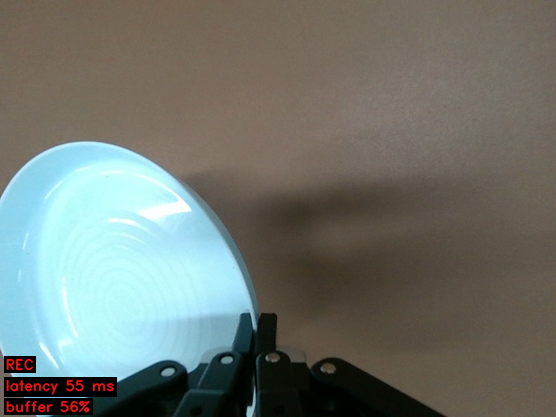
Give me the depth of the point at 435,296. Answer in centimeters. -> Approximately 28.2 cm
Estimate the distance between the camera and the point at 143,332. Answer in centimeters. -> Approximately 18.3 cm
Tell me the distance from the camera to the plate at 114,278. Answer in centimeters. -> Approximately 18.4 cm
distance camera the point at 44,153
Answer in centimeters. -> Approximately 16.5 cm
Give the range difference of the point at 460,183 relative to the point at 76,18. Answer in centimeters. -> Approximately -8.6 cm
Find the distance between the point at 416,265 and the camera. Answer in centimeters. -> Approximately 28.4 cm
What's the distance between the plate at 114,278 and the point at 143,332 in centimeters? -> Approximately 3.4 cm
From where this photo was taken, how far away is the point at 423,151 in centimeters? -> Approximately 26.9 cm
